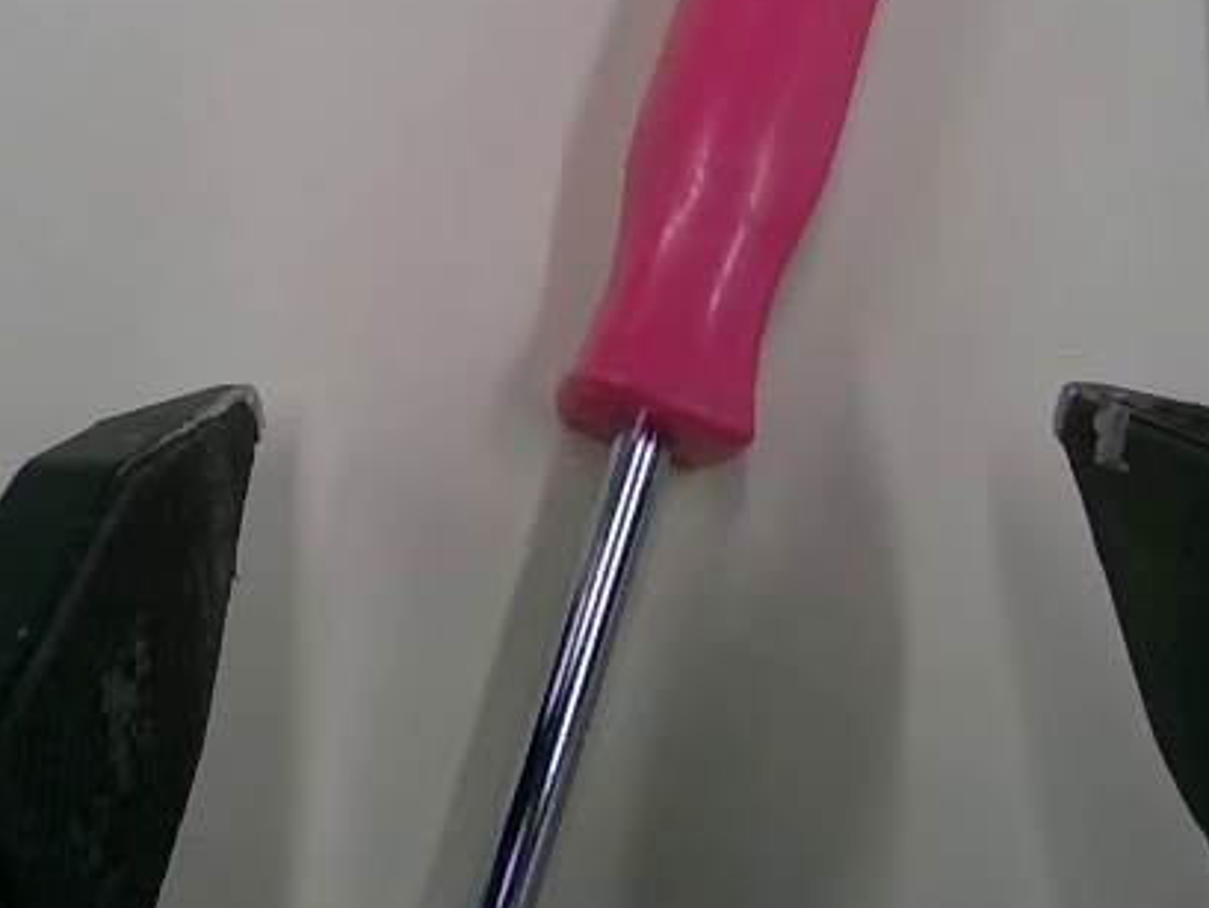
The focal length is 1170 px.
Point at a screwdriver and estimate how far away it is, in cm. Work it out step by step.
Location: (761, 51)
Endpoints: (582, 351), (752, 401)
Apparent size = √((752 - 582)² + (401 - 351)²) = 177 px
Physical size ≈ 1.6 cm
Distance = focal length · physical size / apparent size = 1170 · 1.6 / 177 = 10.6 cm
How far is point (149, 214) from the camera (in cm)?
11.7
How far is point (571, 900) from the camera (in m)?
0.102
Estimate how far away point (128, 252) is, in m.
0.115
